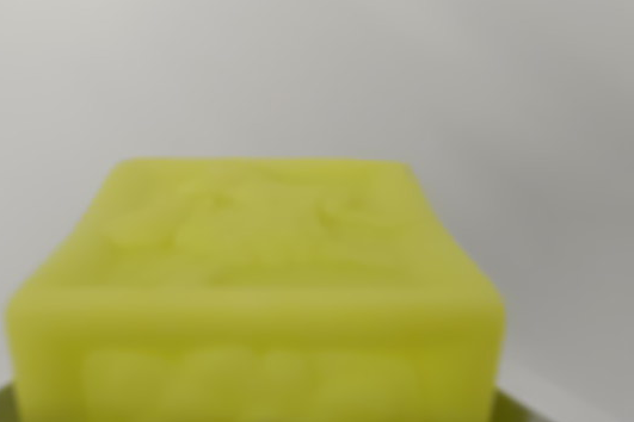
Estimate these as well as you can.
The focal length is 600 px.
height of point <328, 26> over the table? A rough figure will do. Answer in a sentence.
Relative to the table, the height of point <328, 26> is 0 cm.
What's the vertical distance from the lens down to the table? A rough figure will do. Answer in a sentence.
The lens's height over the table is 35 cm.
